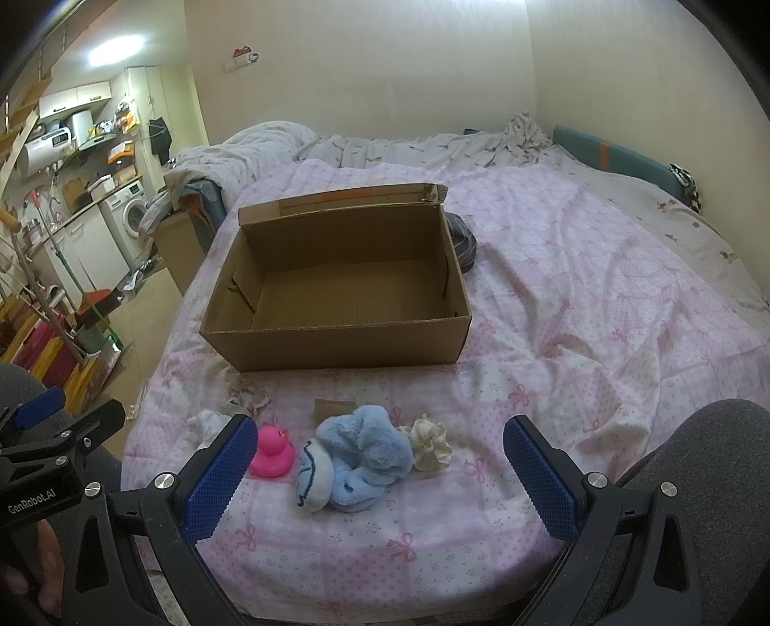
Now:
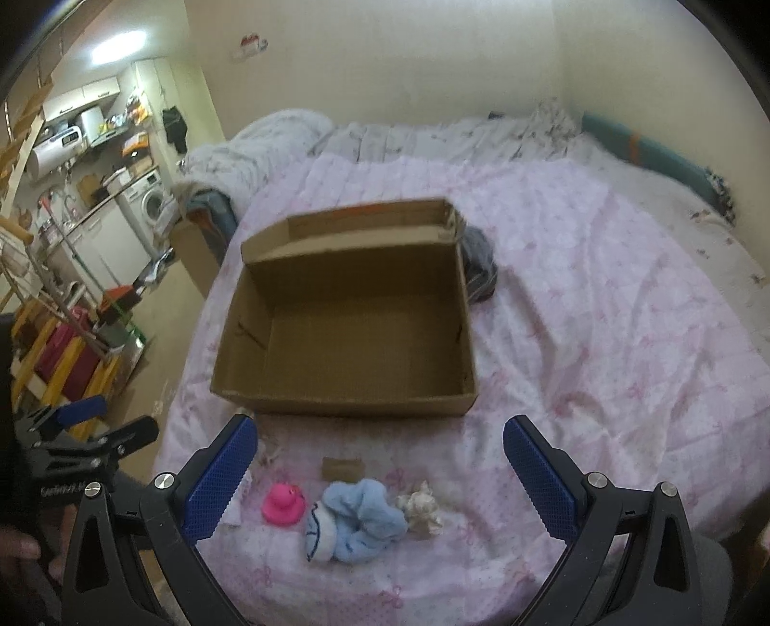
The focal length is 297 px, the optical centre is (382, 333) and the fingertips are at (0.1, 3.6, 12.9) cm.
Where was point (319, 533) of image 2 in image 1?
[313, 468]
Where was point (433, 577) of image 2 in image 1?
[447, 520]
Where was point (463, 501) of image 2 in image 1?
[468, 434]
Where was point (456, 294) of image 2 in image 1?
[442, 244]
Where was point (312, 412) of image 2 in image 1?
[302, 365]
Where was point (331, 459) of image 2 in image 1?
[324, 400]
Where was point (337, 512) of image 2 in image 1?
[334, 445]
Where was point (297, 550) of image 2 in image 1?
[286, 502]
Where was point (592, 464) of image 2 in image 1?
[592, 392]
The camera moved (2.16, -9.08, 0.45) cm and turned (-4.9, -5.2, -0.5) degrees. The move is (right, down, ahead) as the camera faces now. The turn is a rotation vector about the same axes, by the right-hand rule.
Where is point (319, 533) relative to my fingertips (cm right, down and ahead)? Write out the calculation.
Match in image 1: (313, 468)
Lens distortion: too large to triangulate
Depth by eye ≈ 21.0 cm
Right of the camera ≈ -5.5 cm
Down from the camera ≈ 17.3 cm
Offset = (right, down, depth) − fingertips = (-5.5, 17.3, 21.0) − (0.1, 3.6, 12.9) = (-5.6, 13.7, 8.1) cm
Between the fingers? no
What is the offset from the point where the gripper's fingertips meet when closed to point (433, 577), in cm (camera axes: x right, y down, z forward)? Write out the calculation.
Match in image 1: (447, 520)
Lens distortion: too large to triangulate
Depth by eye ≈ 20.0 cm
Right of the camera ≈ 4.7 cm
Down from the camera ≈ 22.2 cm
Offset = (right, down, depth) − fingertips = (4.7, 22.2, 20.0) − (0.1, 3.6, 12.9) = (4.6, 18.6, 7.1) cm
Between the fingers? no
